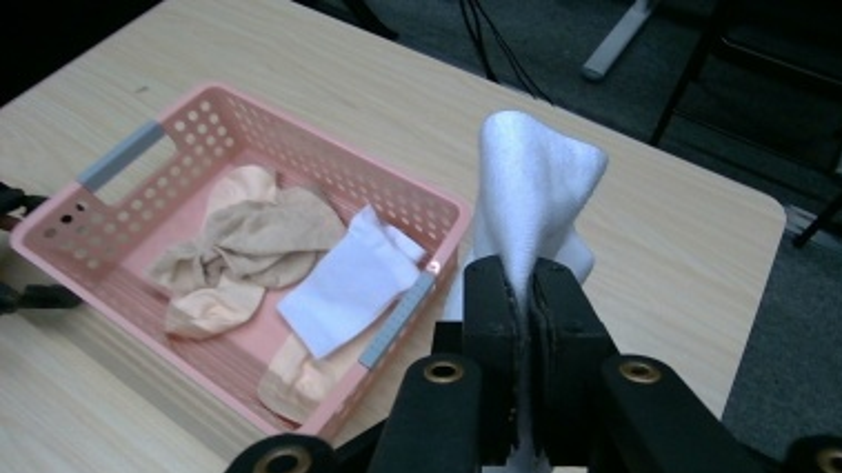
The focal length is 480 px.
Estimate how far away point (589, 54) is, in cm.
152.1
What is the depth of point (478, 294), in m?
0.092
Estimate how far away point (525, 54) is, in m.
1.525
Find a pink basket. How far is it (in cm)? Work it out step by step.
Location: (92, 238)
Edges: (158, 354), (319, 133)
Size in pixels = √((319 − 158)² + (354 − 133)²) = 273 px
Actual size ≈ 21.3 cm
Depth = focal length × actual size / size in pixels = 480 × 21.3 / 273 = 37.5 cm
